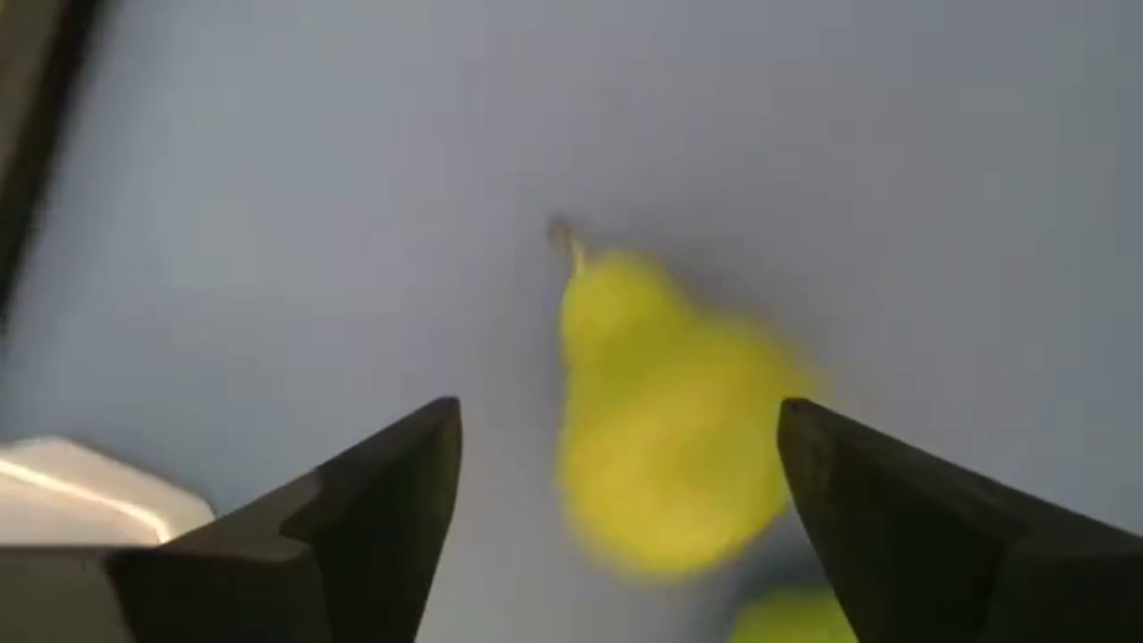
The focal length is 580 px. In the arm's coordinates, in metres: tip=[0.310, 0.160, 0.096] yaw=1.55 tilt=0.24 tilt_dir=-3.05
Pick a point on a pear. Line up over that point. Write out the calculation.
Pear: pixel (661, 420)
Where the gripper would land: (620, 385)
Offset right in the image ≈ 0.009 m
Offset up in the image ≈ -0.008 m
Image right, in the arm's axes = (cos(yaw), sin(yaw)) = (cos(1.55), sin(1.55)) = (0.021, 1.000)
Image up, in the arm's axes = (-sin(yaw), cos(yaw)) = (-1.000, 0.021)
Move = offset right × image right + offset up × image up = 0.009 × (0.021, 1.000) + (-0.008) × (-1.000, 0.021) = (0.008, 0.009) m
Target = tip + move = (0.310, 0.160) + (0.008, 0.009) = (0.318, 0.169) m
Distance to move = √(0.008² + 0.009²) = 0.012 m
Lined up to begin with (within 0.02 m)? 0.012 < 0.02, so yes
